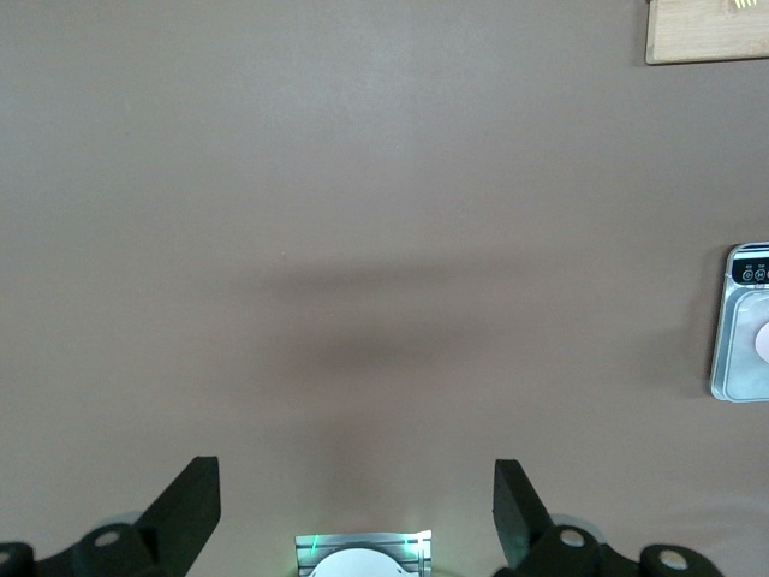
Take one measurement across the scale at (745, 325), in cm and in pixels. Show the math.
True span ≈ 19.8 cm
Opposite edges: (738, 245), (738, 402)
Apparent span = 402 - 245 = 157 px
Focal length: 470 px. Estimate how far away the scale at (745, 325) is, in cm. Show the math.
Distance = focal length * true span / apparent span = 470 * 19.8 / 157 = 59.3 cm
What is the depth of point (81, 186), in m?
0.521
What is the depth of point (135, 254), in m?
0.544
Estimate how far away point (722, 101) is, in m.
0.505
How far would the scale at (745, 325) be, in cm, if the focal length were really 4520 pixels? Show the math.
Distance = focal length * true span / apparent span = 4520 * 19.8 / 157 = 570.0 cm
